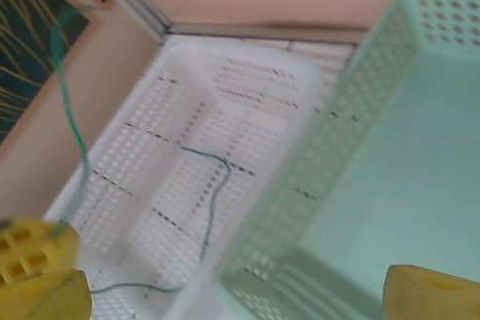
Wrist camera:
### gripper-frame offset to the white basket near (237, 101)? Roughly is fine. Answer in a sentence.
In the end effector's own frame, reaching the white basket near (237, 101) takes a move of 0.01m to the right, 0.10m down and 0.42m forward.

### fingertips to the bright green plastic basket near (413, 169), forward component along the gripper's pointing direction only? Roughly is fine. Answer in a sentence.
That'd be 0.24m.

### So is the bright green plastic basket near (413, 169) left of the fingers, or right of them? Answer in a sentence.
It's right for the bright green plastic basket near (413, 169).

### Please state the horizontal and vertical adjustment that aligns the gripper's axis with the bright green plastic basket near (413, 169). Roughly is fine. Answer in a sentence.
The alignment correction needed for the bright green plastic basket near (413, 169) in the gripper frame is 0.17m to the right and 0.11m down.

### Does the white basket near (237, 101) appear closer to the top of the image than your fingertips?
Yes.

